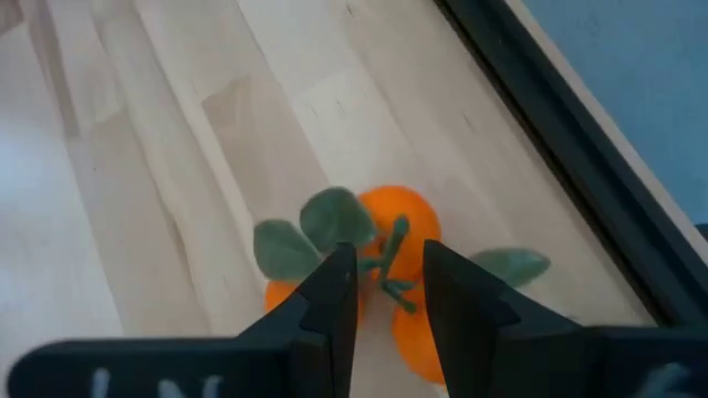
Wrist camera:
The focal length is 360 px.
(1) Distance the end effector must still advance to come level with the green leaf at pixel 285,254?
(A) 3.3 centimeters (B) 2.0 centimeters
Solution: A
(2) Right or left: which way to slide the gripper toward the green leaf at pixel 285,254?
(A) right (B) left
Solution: B
